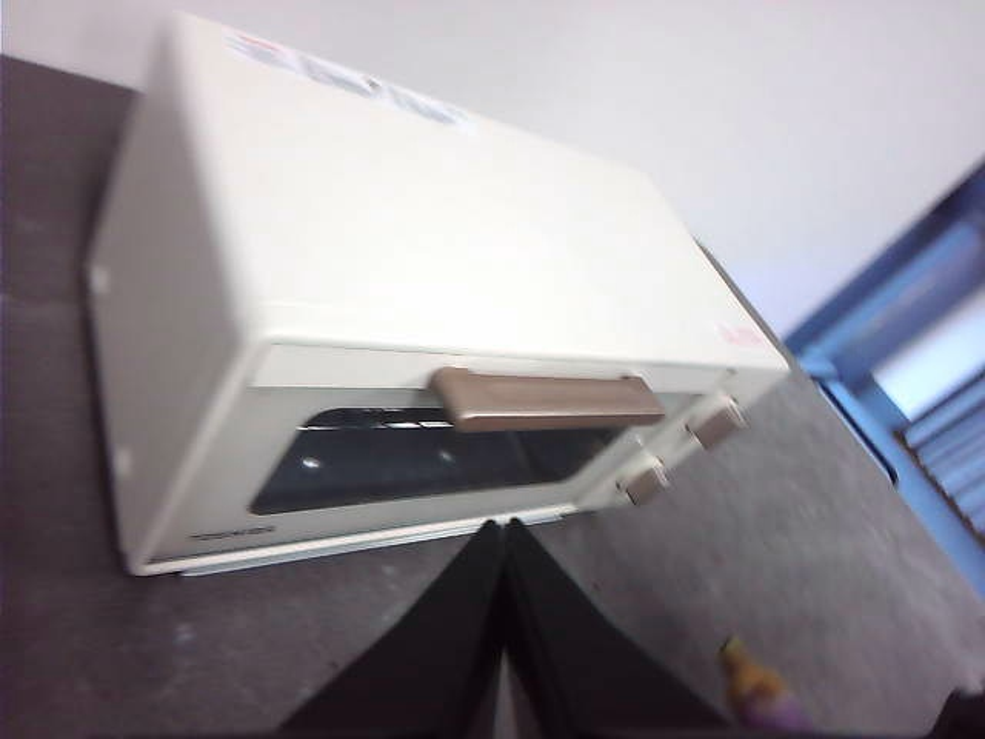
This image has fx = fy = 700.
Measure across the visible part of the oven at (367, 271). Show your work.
Physical size ≈ 39.7 cm
Opposite edges: (92, 306), (686, 232)
Size in pixels = √((686 − 92)² + (306 − 232)²) = 599 px
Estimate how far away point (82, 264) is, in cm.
47.2
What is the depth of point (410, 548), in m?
0.464
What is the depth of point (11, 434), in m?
0.374
